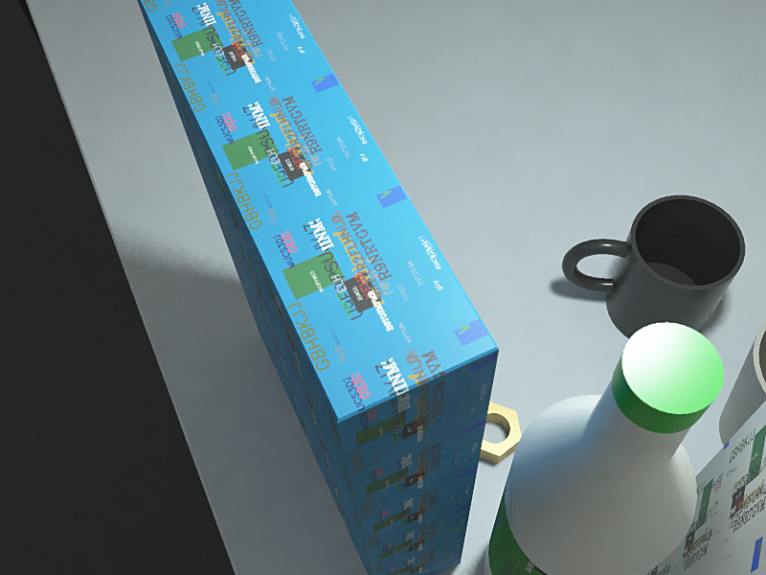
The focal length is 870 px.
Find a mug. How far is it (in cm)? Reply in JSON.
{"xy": [676, 254], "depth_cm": 60.6}
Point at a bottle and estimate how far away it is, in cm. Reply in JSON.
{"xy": [610, 466], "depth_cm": 30.8}
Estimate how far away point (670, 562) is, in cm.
44.6
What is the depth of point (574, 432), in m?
0.328
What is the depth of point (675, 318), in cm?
55.4
